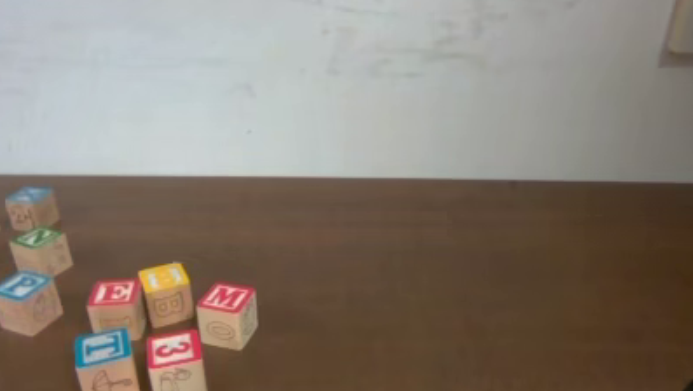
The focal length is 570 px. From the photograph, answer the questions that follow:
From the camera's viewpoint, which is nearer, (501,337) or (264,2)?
(501,337)

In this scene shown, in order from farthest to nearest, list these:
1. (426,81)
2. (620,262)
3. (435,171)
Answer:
(435,171)
(426,81)
(620,262)

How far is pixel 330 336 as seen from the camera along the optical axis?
38.4 centimetres

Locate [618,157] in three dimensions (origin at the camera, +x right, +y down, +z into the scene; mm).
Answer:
(302, -41, 637)

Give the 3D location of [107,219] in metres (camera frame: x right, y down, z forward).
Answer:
(-0.230, 0.023, 0.538)

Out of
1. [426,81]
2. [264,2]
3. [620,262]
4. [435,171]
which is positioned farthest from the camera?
[435,171]

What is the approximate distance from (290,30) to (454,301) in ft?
1.03

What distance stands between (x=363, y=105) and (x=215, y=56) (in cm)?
15.9

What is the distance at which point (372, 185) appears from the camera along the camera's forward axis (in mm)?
620

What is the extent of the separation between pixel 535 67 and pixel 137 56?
0.40 meters

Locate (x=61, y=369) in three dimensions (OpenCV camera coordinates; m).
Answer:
(-0.182, 0.111, 0.349)

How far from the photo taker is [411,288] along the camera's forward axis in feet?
1.45

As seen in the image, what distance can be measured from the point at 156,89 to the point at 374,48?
0.750ft

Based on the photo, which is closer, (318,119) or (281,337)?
(281,337)

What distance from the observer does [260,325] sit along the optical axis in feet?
1.30

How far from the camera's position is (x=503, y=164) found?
2.091 ft

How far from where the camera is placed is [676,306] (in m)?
0.43

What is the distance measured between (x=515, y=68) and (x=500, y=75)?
0.055 feet

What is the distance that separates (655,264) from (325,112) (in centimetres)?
34.4

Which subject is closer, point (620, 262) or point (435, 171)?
point (620, 262)

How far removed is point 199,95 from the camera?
0.60 meters

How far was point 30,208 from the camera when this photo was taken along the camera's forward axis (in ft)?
1.64

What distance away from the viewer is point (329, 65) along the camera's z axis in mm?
585
